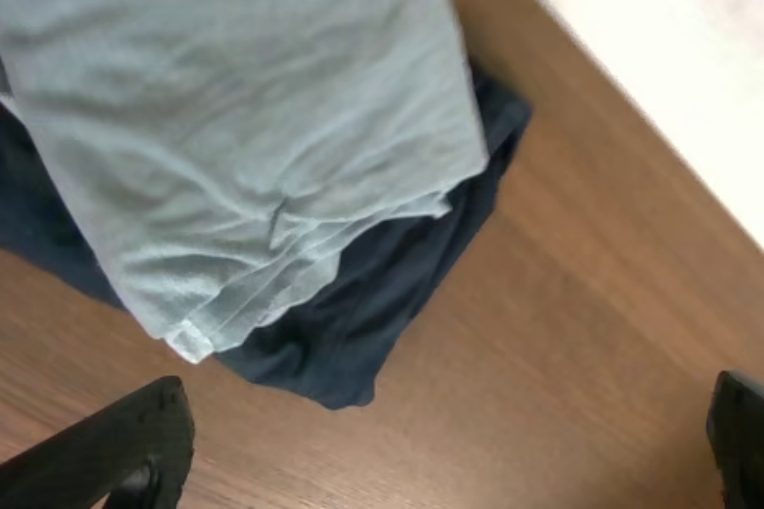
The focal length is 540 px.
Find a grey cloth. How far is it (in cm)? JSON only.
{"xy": [228, 63], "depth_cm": 23.2}
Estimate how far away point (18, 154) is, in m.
0.24
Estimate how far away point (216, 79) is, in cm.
23.1
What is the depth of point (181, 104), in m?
0.22
